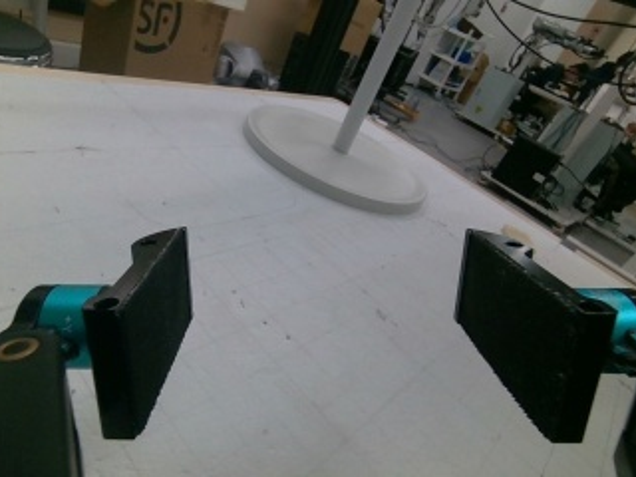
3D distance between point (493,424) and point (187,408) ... 163 millimeters.
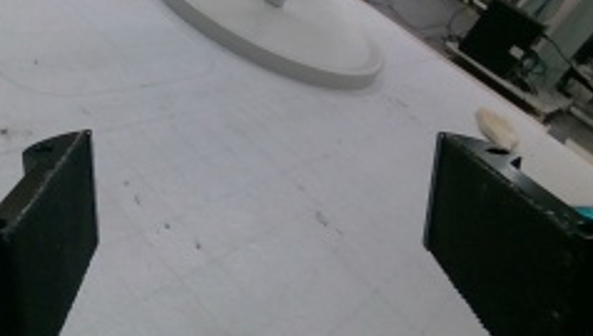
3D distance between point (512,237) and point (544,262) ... 8 millimeters.
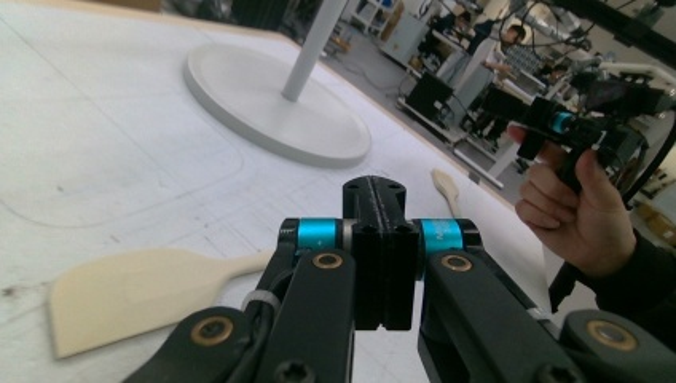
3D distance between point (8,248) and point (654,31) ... 1126 millimeters.
